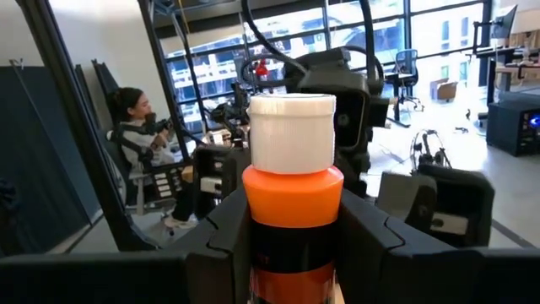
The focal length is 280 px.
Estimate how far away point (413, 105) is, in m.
5.050
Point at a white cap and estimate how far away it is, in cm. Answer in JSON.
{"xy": [291, 117], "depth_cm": 7.7}
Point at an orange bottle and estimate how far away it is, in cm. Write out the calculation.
Pixel: (293, 180)
Endpoints: (247, 198), (339, 198)
Apparent span = 339 - 247 = 92 px
Real span ~ 2.8 cm
Depth = focal length * real span / apparent span = 280 * 2.8 / 92 = 8.5 cm
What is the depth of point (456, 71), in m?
4.618
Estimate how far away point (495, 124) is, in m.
2.995
